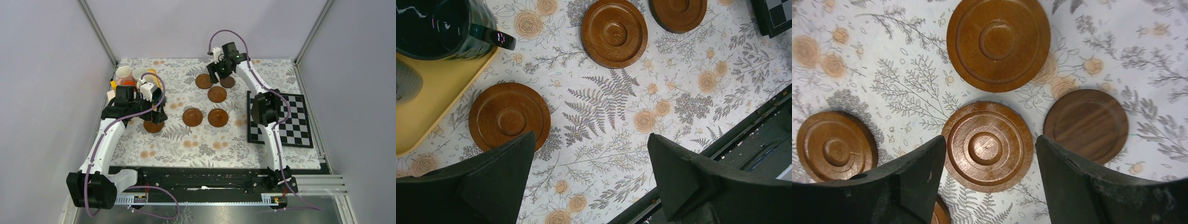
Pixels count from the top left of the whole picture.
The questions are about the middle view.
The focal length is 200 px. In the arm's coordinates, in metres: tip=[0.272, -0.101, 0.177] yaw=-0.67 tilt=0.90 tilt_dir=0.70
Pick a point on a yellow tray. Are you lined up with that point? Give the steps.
Yellow tray: at (423, 107)
Going straight down, the gripper lands at: (566, 126)
Gap right in the picture ≈ -0.190 m
Gap up in the picture ≈ 0.027 m
Picture right, in the arm's axes = (cos(yaw), sin(yaw)) = (cos(-0.67), sin(-0.67)) = (0.784, -0.621)
Picture up, in the arm's axes = (-sin(yaw), cos(yaw)) = (0.621, 0.784)
Move = gap right · picture right + gap up · picture up = -0.190 · (0.784, -0.621) + 0.027 · (0.621, 0.784) = (-0.132, 0.139) m
New position = tip + move = (0.272, -0.101) + (-0.132, 0.139) = (0.140, 0.038) m
Length of the move = √((-0.132)² + 0.139²) = 0.192 m
Lined up (within 0.02 m)? 0.192 ≥ 0.02, so no
